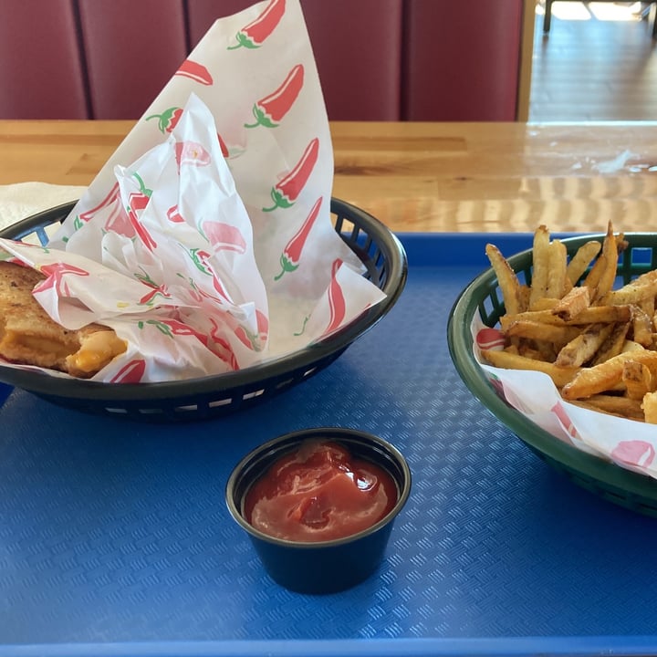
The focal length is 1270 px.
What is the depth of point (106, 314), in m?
0.497
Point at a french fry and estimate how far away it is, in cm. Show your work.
Position in the image: (577, 319)
Edges: (500, 320), (631, 314)
Span in the image = √((631 − 500)² + (320 − 314)²) = 131 px
Actual span ≈ 5.0 cm
Distance from the camera = focal length × actual span / span in the image = 1270 × 5.0 / 131 = 48.5 cm
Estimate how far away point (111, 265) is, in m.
0.542
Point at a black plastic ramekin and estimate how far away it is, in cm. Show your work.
Position in the image: (329, 553)
Edges: (291, 589), (355, 431)
Span in the image = √((355 − 291)² + (589 − 431)²) = 170 px
Actual span ≈ 5.8 cm
Distance from the camera = focal length × actual span / span in the image = 1270 × 5.8 / 170 = 43.3 cm
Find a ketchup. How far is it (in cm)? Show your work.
Position in the image: (318, 495)
Edges: (244, 504), (395, 485)
Span in the image = √((395 − 244)² + (504 − 485)²) = 152 px
Actual span ≈ 5.3 cm
Distance from the camera = focal length × actual span / span in the image = 1270 × 5.3 / 152 = 44.3 cm
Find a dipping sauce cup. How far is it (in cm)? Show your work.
Position in the image: (320, 505)
Edges: (247, 533), (410, 471)
Span in the image = √((410 − 247)² + (533 − 471)²) = 174 px
Actual span ≈ 6.0 cm
Distance from the camera = focal length × actual span / span in the image = 1270 × 6.0 / 174 = 43.8 cm
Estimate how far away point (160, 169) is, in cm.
52.1
